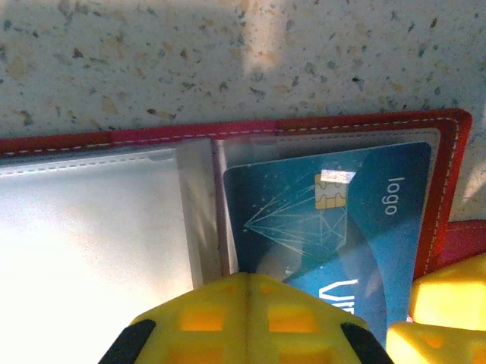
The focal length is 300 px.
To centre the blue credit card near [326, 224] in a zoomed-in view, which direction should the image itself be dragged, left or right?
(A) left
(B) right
(A)

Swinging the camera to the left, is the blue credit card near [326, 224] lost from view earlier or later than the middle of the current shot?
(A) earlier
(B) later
(A)

